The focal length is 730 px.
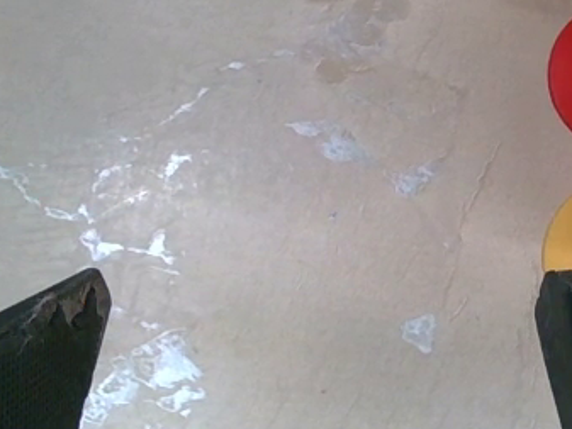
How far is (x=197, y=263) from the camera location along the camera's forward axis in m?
0.333

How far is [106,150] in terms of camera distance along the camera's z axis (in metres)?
0.334

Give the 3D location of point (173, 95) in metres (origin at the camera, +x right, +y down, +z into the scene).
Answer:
(-0.049, -0.054, 0.334)

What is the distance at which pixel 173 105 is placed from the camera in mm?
334

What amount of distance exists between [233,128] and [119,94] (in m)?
0.053

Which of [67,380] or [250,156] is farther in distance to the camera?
[250,156]

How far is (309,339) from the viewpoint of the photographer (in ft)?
1.088

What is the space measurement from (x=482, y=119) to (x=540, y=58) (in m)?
0.042

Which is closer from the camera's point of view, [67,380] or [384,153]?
[67,380]

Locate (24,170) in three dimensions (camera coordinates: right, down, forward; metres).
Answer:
(-0.113, -0.020, 0.334)

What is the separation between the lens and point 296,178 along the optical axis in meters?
0.333

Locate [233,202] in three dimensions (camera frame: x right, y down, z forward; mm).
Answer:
(-22, -6, 333)

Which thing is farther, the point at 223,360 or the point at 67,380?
the point at 223,360

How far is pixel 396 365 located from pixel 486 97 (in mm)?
131

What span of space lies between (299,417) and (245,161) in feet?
0.382

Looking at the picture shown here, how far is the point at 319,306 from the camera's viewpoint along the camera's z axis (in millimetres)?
332

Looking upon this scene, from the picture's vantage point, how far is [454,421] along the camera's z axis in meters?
0.330

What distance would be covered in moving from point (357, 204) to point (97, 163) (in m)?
0.117

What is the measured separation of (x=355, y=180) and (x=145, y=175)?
0.094 m

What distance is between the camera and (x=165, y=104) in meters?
0.334

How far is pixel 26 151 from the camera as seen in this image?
1.096 ft
